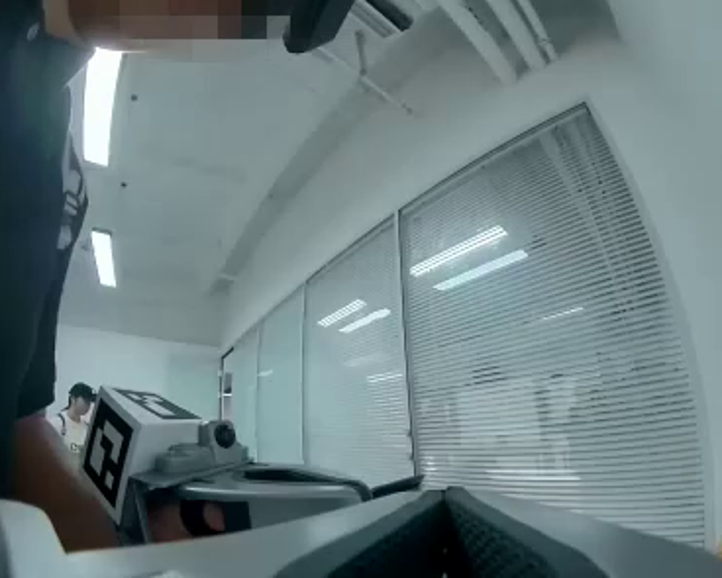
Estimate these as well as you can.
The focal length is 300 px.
Estimate how far the spot at pixel (383,363) lies from the spot at pixel (597,283) in the physical scene. No need to be exact. Say it as you would aloud. Answer: One hundred nine centimetres
The spot at pixel (291,290) or the spot at pixel (505,355): which one is farther away from the camera? Answer: The spot at pixel (291,290)
farther from camera: the spot at pixel (487,187) than the spot at pixel (597,283)? Answer: Yep
Camera distance of the spot at pixel (383,363)? No need to be exact. Say it as you would aloud. Answer: One hundred fifty-three centimetres
please estimate depth for the spot at pixel (475,351)
No need to be exact. Say it as you would aloud. Answer: One hundred nine centimetres
Distance of the spot at pixel (356,402) from the lens? No need to be exact. Say it as you would aloud. Answer: One hundred sixty-four centimetres
Taking depth into account, what's the distance between the spot at pixel (291,290) and the spot at pixel (475,351)? No need to be exact. Say it as you would aloud. Answer: Two hundred two centimetres
